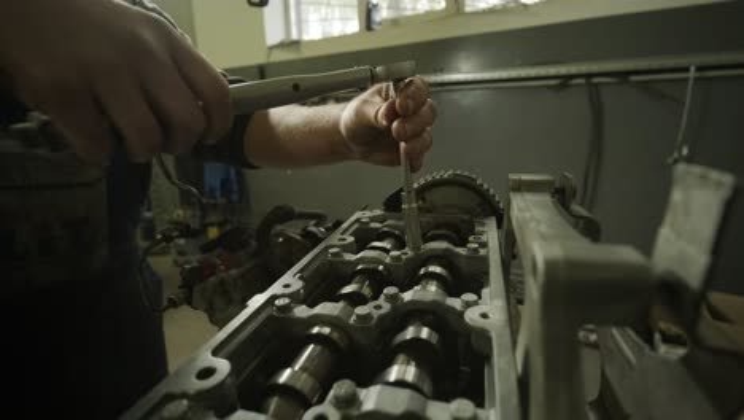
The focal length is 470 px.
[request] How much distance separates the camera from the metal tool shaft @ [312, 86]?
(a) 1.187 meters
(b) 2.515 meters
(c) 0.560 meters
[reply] (c) 0.560 meters
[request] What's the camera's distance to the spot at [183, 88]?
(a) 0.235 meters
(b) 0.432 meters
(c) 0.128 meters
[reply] (b) 0.432 meters
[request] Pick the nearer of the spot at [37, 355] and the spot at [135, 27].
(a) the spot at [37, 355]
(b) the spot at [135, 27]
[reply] (b) the spot at [135, 27]
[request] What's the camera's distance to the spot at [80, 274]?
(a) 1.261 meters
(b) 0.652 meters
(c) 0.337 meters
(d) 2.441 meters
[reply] (b) 0.652 meters
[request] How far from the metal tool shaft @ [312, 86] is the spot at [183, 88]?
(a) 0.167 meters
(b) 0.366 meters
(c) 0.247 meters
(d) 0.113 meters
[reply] (a) 0.167 meters
